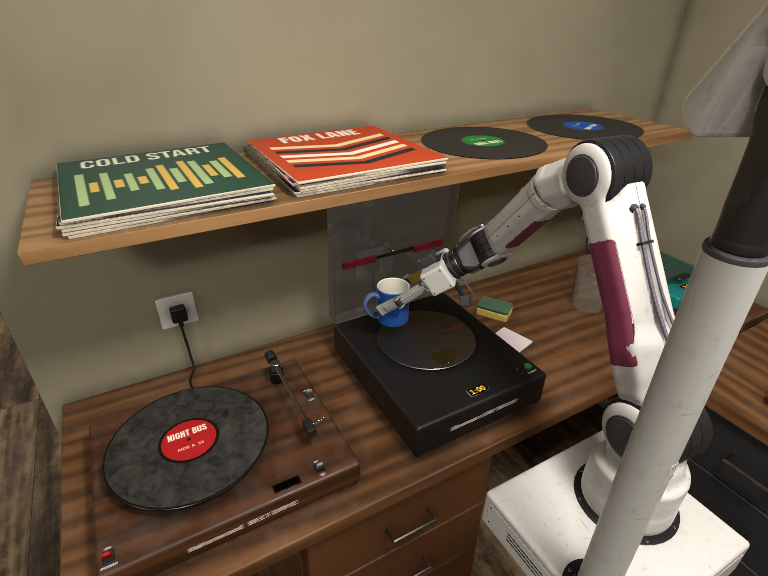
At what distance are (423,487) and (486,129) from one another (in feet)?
2.906

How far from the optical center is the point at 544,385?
1202 millimetres

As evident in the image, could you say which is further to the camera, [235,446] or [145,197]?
[235,446]

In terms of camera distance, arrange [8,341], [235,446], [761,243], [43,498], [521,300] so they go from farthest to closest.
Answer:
[8,341] > [43,498] > [521,300] > [235,446] > [761,243]

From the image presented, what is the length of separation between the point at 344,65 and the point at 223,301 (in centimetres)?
63.1

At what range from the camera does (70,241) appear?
688 mm

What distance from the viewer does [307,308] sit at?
1.358 m

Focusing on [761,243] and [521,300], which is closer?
[761,243]

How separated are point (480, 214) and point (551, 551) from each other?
0.993 meters

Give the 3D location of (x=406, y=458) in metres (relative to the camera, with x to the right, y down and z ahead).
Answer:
(0.046, 0.352, 1.010)

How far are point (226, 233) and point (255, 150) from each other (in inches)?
8.87

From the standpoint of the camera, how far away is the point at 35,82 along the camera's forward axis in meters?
0.851

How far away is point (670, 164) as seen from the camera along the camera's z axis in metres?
1.706

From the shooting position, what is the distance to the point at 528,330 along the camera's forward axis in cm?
140.0

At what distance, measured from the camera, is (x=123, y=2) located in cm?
86.0

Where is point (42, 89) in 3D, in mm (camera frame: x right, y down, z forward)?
(-601, -349, 860)

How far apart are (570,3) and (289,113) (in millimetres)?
844

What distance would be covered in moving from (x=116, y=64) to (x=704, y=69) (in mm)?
1655

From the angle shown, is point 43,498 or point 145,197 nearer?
point 145,197

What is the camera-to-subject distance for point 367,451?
1.024 meters

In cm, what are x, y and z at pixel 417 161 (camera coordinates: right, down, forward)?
(6.4, -24.0, 92.9)

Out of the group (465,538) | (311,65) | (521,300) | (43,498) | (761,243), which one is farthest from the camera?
(43,498)

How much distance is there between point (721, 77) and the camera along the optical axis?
387 mm
